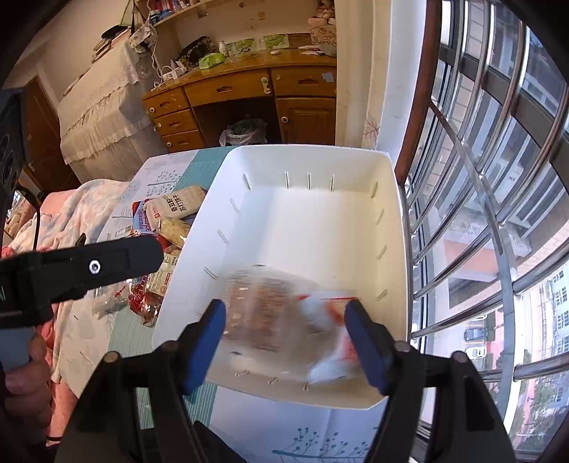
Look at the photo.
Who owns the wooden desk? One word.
Unknown
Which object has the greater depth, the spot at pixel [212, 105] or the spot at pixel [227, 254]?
spot at pixel [212, 105]
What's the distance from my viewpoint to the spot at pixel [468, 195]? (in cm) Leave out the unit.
32.1
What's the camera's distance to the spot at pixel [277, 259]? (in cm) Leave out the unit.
30.8
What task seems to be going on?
The gripper seems to be moving packaged items into or out of a white bin.
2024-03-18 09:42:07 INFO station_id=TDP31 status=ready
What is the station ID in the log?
The station ID is TDP31.
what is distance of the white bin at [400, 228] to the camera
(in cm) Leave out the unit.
21.1
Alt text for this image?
A black gripper reaches over a white bin on a table beside a barred window.
